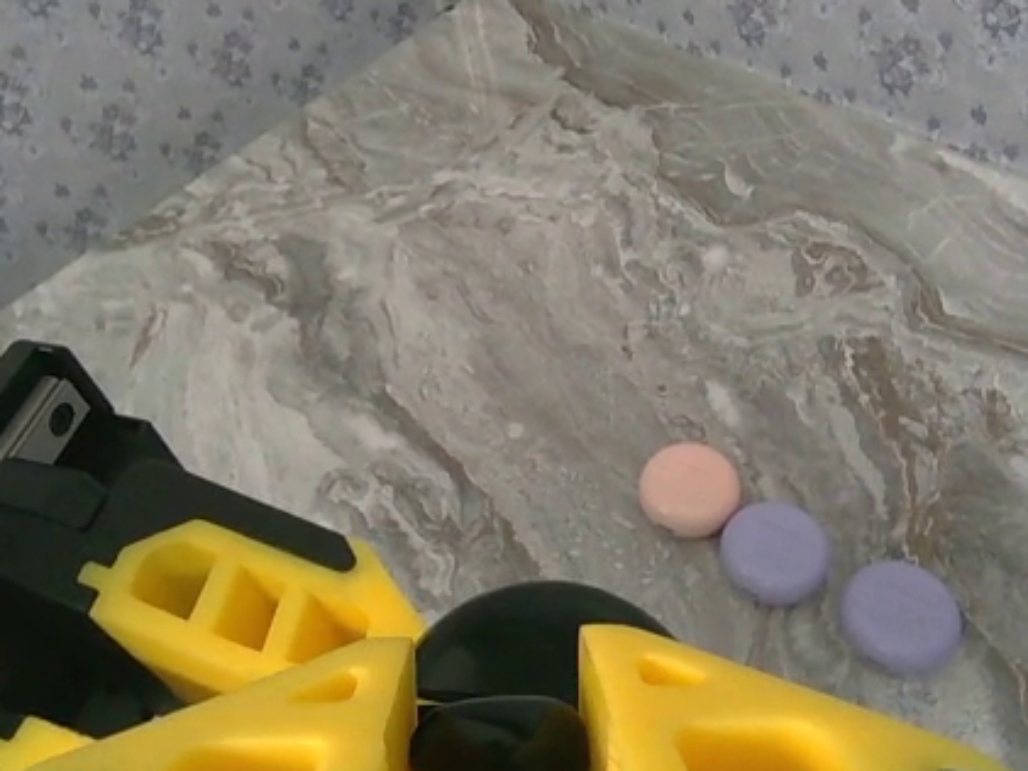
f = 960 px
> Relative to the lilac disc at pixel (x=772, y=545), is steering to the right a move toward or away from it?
Toward.
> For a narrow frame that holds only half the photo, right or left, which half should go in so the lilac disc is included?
Right.
